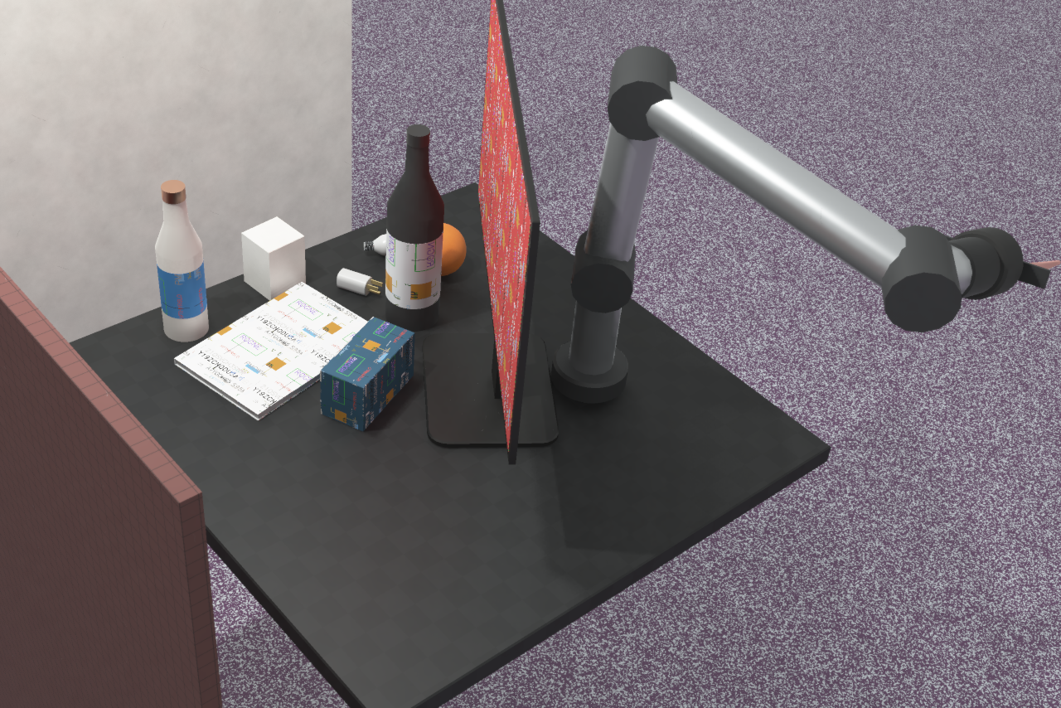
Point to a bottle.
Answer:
[181, 269]

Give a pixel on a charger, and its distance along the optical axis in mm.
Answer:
(357,282), 2045 mm

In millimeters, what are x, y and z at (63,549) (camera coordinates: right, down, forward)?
(-460, 192, 1423)

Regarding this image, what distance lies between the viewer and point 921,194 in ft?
13.10

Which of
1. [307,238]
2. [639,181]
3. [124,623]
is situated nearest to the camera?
[124,623]

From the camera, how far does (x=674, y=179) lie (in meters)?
3.95

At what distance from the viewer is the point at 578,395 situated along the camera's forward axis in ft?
6.27

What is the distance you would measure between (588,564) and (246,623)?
3.836 feet

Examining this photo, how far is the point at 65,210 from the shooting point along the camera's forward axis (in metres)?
2.25

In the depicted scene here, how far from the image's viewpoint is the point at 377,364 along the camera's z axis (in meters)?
1.83

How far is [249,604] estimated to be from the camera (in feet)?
8.90

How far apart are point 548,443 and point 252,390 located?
15.35 inches

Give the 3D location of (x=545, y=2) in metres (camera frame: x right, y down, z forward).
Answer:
(0.050, -1.144, 4.700)

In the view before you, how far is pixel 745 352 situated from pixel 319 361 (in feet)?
5.49

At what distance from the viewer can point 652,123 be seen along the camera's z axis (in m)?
1.64

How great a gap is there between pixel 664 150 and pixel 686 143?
2475mm

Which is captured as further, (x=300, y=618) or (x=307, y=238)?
(x=307, y=238)

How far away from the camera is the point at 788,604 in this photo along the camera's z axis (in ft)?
9.25

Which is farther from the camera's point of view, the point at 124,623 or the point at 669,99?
the point at 669,99
